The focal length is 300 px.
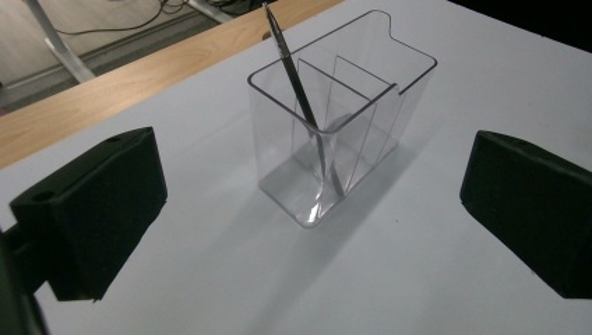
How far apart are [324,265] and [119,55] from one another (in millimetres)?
1603

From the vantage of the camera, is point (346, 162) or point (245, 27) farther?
point (245, 27)

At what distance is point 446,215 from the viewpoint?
23.2 centimetres

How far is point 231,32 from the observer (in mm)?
423

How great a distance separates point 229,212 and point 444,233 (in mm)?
160

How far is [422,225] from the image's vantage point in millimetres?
226

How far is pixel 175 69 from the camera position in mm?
364

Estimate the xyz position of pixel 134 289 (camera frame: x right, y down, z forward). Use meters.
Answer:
(-0.101, 0.077, 0.189)

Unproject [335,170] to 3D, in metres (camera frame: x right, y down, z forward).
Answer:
(0.024, 0.002, 0.176)

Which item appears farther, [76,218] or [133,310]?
[133,310]

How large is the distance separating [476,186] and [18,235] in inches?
4.22

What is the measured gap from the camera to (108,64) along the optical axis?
1.372 m

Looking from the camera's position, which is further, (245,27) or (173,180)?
(245,27)

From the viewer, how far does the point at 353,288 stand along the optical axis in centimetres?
19.6

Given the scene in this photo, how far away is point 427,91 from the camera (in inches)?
12.95

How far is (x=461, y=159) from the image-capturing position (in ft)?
0.881

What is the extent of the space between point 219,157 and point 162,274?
10.3 cm
